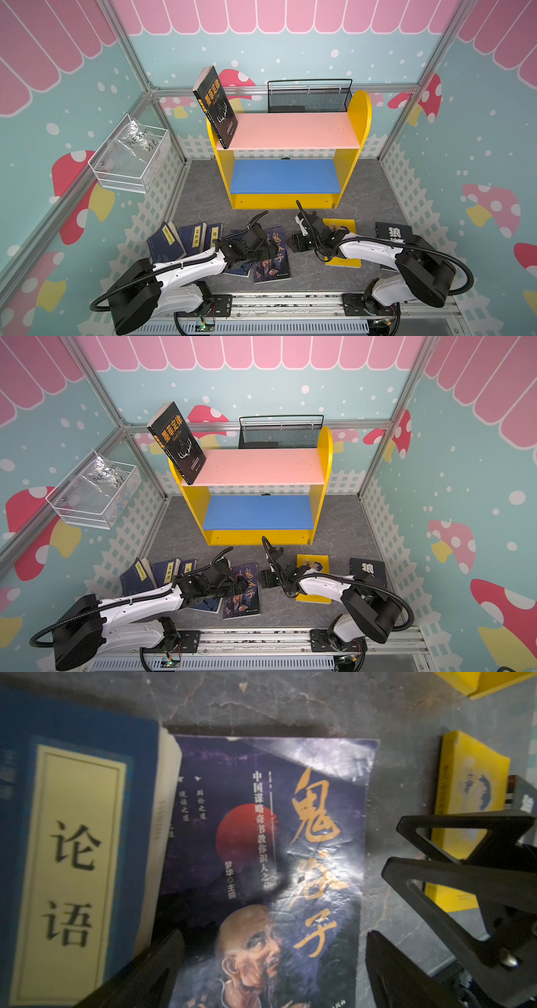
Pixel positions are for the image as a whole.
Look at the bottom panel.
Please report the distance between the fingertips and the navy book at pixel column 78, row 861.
~3.3 in
